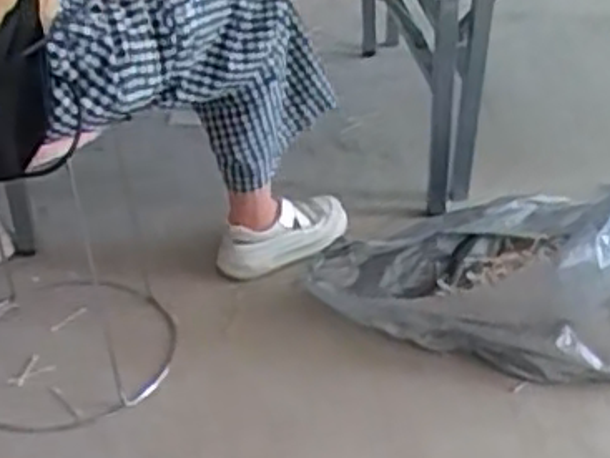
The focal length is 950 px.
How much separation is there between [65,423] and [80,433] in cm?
2.9

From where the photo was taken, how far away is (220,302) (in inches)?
60.79

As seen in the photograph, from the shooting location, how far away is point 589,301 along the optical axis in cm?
130.5

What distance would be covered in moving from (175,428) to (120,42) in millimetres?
524

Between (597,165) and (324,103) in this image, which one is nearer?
(324,103)

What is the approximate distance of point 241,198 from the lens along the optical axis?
4.888ft

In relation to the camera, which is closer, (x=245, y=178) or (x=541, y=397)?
(x=541, y=397)

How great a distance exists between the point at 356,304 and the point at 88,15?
0.611 m

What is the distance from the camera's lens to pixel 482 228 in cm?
147.7

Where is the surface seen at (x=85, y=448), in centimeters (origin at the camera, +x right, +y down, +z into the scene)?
(-29.8, 30.0, 125.5)

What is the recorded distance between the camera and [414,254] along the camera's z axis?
4.858 feet

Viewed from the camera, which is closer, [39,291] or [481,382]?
[481,382]

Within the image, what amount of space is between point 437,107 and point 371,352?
45.2 centimetres

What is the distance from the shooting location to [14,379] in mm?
1349

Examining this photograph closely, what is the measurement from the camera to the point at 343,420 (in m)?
1.253

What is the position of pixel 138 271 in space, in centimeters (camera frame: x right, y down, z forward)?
(-28.3, 7.2, 159.7)

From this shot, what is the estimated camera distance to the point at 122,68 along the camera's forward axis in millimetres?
1077

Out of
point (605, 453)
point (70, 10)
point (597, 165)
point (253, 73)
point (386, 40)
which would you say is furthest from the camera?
point (386, 40)

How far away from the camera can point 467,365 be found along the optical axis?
136.3cm

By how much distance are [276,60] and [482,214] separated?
1.318 feet

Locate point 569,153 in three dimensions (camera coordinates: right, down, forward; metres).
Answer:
(0.503, -0.142, 1.875)

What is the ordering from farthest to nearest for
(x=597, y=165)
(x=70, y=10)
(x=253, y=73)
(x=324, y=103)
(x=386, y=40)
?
1. (x=386, y=40)
2. (x=597, y=165)
3. (x=324, y=103)
4. (x=253, y=73)
5. (x=70, y=10)

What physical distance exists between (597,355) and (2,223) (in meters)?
0.967
